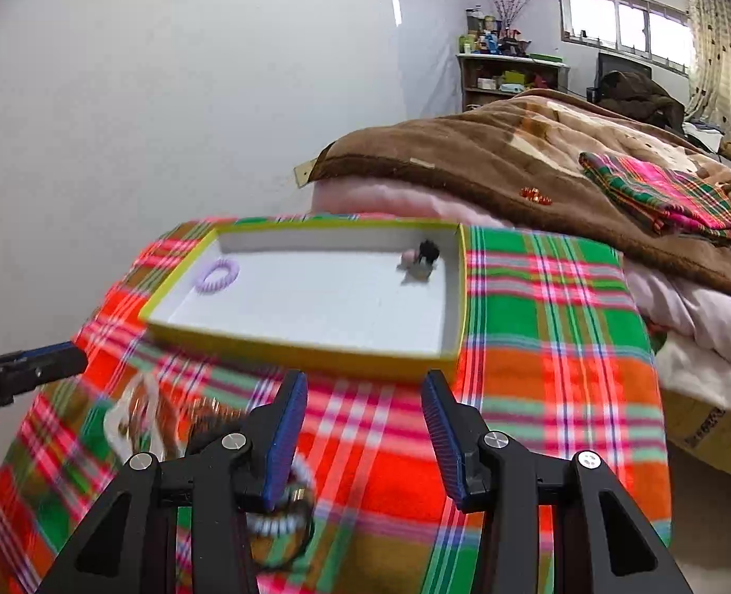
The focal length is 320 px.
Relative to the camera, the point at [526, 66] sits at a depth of 1.54 meters.
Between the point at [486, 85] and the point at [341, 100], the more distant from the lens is the point at [486, 85].
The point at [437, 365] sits 0.19 meters from the camera.
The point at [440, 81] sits 1.66 meters from the camera.
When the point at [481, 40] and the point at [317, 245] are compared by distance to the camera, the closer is the point at [317, 245].
